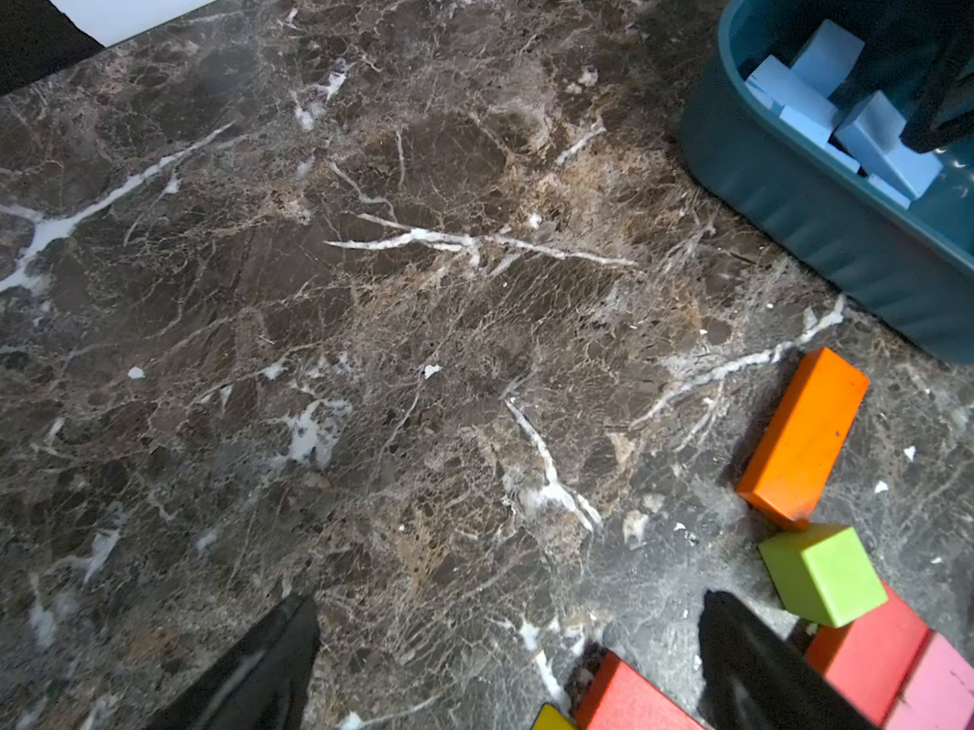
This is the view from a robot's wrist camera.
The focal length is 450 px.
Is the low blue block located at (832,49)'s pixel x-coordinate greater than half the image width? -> yes
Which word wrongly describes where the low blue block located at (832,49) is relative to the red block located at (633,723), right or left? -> left
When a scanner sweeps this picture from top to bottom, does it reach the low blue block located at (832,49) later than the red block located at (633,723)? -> no
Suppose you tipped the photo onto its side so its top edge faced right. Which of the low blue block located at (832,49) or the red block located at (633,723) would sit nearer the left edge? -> the red block
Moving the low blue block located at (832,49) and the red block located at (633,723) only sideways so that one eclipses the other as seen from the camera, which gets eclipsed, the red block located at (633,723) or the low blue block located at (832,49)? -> the low blue block
